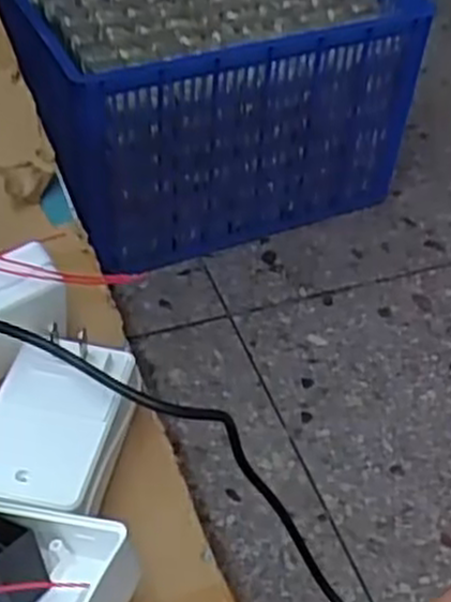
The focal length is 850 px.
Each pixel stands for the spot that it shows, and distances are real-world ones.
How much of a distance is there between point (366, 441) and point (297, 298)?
0.315 meters

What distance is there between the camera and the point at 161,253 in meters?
1.534

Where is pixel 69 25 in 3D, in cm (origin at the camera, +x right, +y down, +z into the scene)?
(-25.8, -45.5, 145.9)

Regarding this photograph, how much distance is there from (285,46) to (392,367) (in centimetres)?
54.3

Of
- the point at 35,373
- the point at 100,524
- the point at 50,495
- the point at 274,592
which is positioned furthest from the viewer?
the point at 274,592

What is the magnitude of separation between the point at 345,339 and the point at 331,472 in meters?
0.261

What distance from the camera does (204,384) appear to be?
1377 mm

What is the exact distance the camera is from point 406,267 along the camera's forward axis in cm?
158.3

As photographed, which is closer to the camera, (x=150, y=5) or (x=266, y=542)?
(x=266, y=542)

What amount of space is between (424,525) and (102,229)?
714 millimetres

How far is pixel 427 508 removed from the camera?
1.228m

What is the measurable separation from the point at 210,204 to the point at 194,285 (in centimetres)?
14.6

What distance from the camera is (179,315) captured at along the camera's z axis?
4.803 ft

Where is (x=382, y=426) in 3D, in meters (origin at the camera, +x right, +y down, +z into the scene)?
(0.252, 0.201, 1.336)

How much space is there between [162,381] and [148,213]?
29.5 cm

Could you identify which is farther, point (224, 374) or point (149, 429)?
point (224, 374)

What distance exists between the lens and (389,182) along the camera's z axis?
5.591ft

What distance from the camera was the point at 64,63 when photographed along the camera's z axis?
50.11 inches

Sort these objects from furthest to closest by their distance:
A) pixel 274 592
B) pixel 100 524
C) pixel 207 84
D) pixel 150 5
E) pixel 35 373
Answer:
pixel 150 5 → pixel 207 84 → pixel 274 592 → pixel 35 373 → pixel 100 524

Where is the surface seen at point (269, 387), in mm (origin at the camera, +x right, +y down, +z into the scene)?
(72, 141, 1372)

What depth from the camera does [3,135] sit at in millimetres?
542

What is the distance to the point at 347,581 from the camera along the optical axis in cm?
113.9

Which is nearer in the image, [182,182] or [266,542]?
[266,542]
